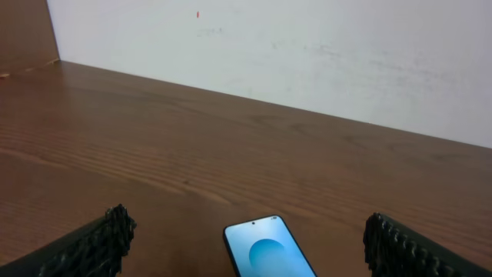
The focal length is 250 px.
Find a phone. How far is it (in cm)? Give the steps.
Position in the image: (265, 253)
Endpoints: (231, 260), (297, 244)
Apparent size = √((297 − 231)² + (260 − 244)²) = 68 px
True size ≈ 7.4 cm
Depth = focal length × true size / apparent size = 250 × 7.4 / 68 = 27.2 cm
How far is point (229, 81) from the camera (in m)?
0.598
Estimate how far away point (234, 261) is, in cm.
24.8
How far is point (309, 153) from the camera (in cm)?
45.2
